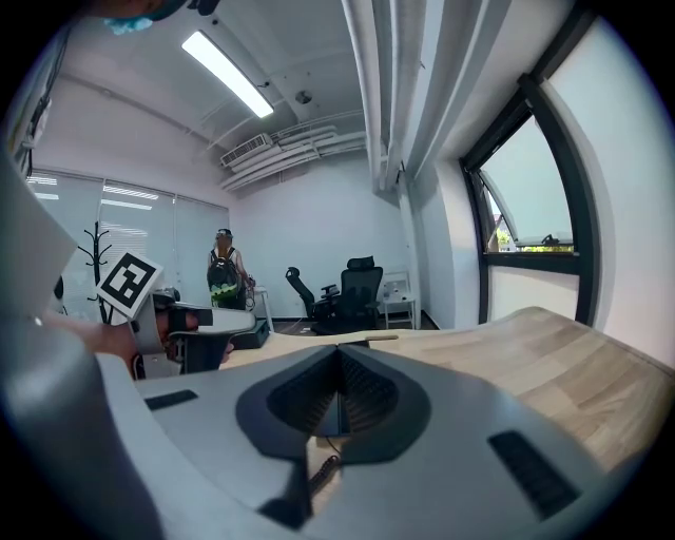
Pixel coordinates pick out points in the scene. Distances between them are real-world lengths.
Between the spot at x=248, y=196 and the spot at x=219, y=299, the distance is 2.18 m.
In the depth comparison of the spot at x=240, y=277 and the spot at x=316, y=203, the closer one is the spot at x=240, y=277.
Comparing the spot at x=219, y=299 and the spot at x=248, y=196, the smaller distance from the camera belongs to the spot at x=219, y=299.
